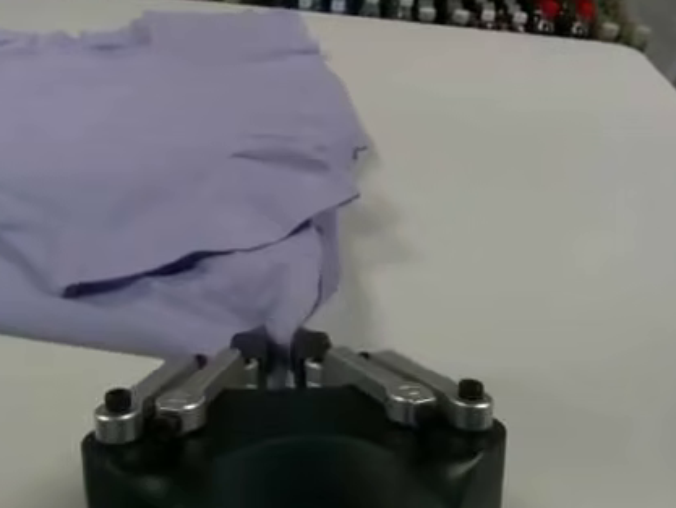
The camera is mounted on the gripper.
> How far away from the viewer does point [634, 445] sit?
Around 23.4 cm
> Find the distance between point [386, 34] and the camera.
Around 55.5 cm
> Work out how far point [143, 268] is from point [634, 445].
Around 23.3 cm
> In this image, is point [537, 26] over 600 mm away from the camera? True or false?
True
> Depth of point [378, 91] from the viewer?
Around 45.9 cm
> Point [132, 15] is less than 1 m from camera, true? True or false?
True
